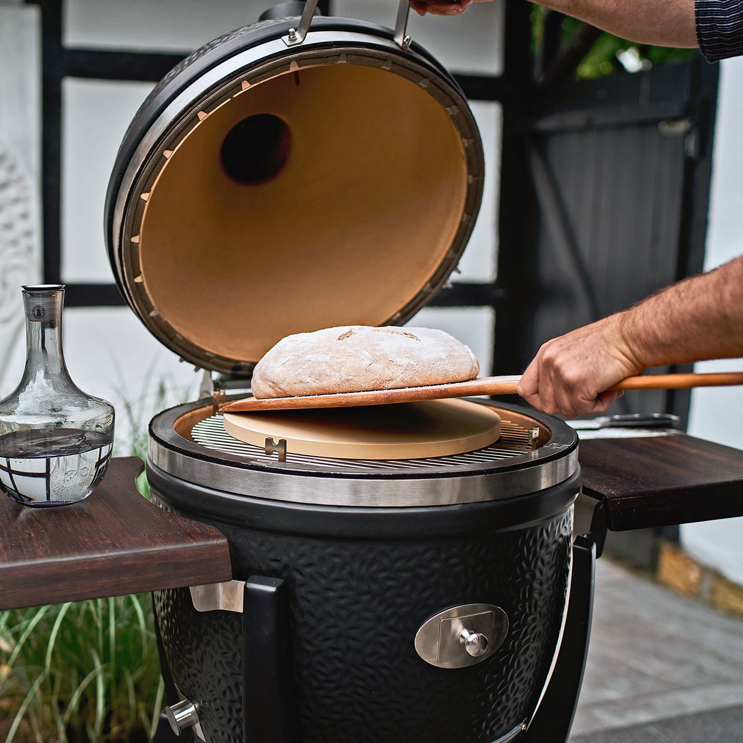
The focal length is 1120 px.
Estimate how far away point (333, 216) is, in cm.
172.3
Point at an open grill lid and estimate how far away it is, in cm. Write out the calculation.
Location: (292, 190)
Edges: (117, 279), (465, 101)
Span in pixels = sqrt((465 - 117)^2 + (279 - 101)^2) = 391 px
Actual span ≈ 57.7 cm
Distance from the camera = focal length * actual span / span in pixels = 1120 * 57.7 / 391 = 165.3 cm
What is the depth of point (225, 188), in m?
1.649
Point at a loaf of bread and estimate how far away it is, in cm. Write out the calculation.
Location: (361, 361)
Edges: (256, 368), (472, 354)
Span in pixels = sqrt((472 - 256)^2 + (368 - 354)^2) = 216 px
Actual span ≈ 27.3 cm
Distance from the camera = focal length * actual span / span in pixels = 1120 * 27.3 / 216 = 141.6 cm
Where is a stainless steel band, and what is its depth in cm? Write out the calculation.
Location: (360, 486)
Edges: (152, 462), (568, 477)
Span in pixels = sqrt((568 - 152)^2 + (477 - 462)^2) = 416 px
Actual span ≈ 47.6 cm
Distance from the camera = focal length * actual span / span in pixels = 1120 * 47.6 / 416 = 128.2 cm
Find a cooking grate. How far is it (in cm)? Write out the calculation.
Location: (488, 454)
Edges: (194, 439), (527, 451)
Span in pixels = sqrt((527 - 194)^2 + (451 - 439)^2) = 333 px
Actual span ≈ 43.1 cm
Distance from the camera = focal length * actual span / span in pixels = 1120 * 43.1 / 333 = 145.0 cm
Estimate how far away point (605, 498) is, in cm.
144.5
